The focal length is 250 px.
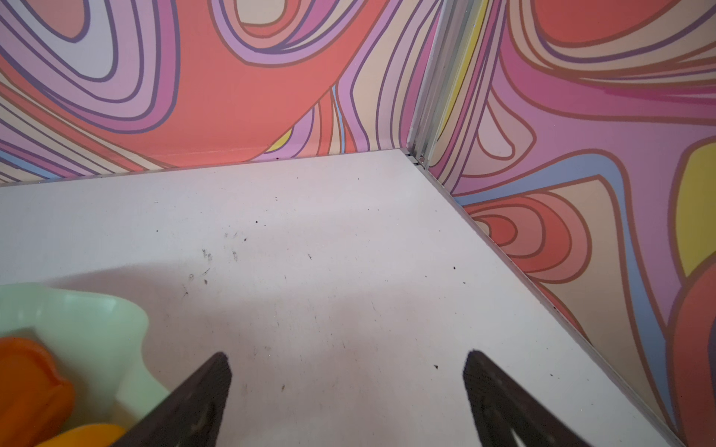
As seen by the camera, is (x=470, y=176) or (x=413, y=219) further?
(x=470, y=176)

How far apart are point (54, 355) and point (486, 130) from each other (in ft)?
1.52

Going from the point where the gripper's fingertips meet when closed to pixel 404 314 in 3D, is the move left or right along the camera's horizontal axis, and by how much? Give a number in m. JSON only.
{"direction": "right", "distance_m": 0.054}

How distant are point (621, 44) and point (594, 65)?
0.02 metres

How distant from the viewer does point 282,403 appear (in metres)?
0.17

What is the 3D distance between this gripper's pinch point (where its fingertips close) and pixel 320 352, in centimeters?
11.1

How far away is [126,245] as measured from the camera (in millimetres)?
250

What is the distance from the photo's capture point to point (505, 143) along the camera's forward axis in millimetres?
329

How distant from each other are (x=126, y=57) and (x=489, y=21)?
1.470 ft

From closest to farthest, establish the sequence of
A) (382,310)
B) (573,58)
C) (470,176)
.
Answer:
(382,310), (573,58), (470,176)

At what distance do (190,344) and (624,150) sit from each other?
1.296 ft

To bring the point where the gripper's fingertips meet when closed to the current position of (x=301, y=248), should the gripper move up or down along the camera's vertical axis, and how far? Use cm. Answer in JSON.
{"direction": "up", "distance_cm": 2.5}

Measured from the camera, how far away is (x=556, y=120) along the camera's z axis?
269 mm

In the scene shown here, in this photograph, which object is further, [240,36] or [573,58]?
[240,36]

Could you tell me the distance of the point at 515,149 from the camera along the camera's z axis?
31.7cm

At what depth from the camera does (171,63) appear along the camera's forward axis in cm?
30.5

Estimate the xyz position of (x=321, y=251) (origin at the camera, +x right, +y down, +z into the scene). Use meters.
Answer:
(-0.025, 0.028, 0.266)

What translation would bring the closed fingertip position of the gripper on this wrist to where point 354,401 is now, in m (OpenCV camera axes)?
(0.008, 0.066, 0.080)

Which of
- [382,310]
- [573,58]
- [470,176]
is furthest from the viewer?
[470,176]

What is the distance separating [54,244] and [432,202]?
16.39 inches

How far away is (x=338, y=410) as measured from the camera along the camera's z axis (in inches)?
6.70

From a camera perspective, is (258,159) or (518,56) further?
(258,159)

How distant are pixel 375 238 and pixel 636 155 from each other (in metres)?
0.24

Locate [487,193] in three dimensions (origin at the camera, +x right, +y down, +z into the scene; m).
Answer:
(0.212, -0.041, 0.369)

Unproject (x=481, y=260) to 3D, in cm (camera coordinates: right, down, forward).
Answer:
(15.2, 3.9, 27.7)

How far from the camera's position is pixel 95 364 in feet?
0.46

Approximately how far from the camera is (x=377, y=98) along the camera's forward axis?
0.41 metres
